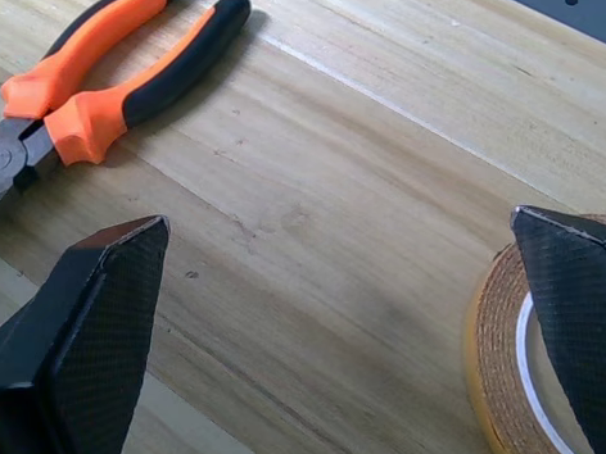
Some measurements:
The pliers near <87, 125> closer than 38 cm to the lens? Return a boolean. true
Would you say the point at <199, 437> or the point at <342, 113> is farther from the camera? point at <342, 113>
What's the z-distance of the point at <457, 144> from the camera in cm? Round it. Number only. 21
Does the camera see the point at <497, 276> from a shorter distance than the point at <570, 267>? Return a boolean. false
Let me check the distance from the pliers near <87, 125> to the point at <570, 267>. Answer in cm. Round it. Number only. 16
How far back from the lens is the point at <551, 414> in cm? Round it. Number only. 16
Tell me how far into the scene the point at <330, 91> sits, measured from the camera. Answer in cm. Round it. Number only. 21
